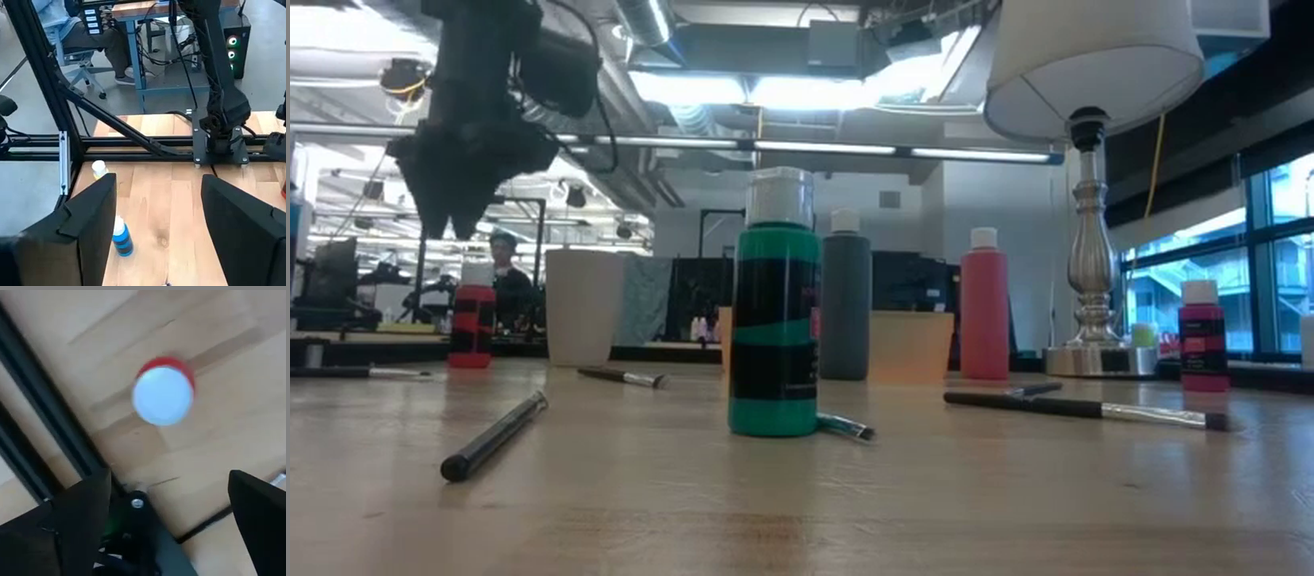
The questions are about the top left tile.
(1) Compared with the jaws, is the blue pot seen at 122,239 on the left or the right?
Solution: I'd say left.
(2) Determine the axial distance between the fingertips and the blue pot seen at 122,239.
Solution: Around 0.263 metres forward.
